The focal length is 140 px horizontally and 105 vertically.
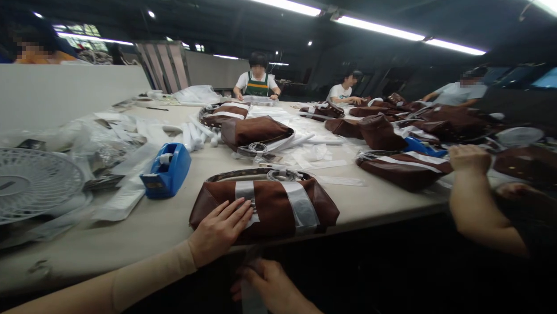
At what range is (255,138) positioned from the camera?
0.593 metres

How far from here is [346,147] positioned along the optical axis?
83.8 centimetres

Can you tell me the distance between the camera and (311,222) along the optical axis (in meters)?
0.310

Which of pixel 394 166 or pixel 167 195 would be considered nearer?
pixel 167 195

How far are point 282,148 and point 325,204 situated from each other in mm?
370

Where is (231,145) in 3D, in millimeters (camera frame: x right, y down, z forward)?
(-187, -62, 553)

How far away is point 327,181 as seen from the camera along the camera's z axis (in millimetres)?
533

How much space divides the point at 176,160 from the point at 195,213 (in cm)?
22.5

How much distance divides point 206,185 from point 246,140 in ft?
0.944

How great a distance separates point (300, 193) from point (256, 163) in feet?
0.730

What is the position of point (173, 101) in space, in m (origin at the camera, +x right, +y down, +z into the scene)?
(-0.905, -0.633, 1.149)

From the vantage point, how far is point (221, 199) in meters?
0.321

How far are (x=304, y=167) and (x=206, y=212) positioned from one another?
1.340 feet

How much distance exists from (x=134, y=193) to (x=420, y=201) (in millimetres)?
878

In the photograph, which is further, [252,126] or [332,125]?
[332,125]

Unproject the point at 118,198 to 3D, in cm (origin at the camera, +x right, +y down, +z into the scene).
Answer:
(-38.3, 13.1, 30.2)

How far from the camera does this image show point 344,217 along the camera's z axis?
406 millimetres

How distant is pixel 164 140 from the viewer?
0.507 m

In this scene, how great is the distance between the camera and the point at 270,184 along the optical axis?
369 millimetres

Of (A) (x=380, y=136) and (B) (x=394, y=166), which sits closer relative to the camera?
(B) (x=394, y=166)

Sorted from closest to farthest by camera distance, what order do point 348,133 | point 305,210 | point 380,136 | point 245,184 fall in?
point 305,210
point 245,184
point 380,136
point 348,133

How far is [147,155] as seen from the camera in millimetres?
412

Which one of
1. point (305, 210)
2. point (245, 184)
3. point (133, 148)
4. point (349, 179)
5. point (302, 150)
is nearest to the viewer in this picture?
point (305, 210)
